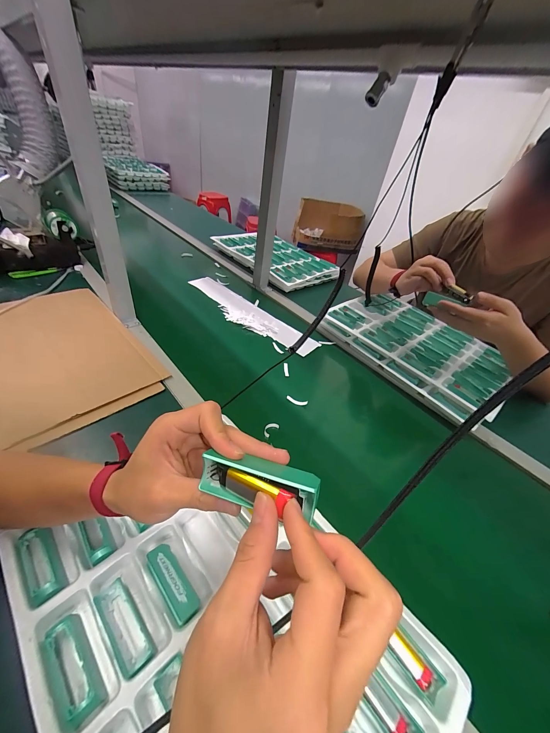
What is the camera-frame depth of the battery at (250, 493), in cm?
17.5
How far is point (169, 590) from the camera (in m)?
0.30
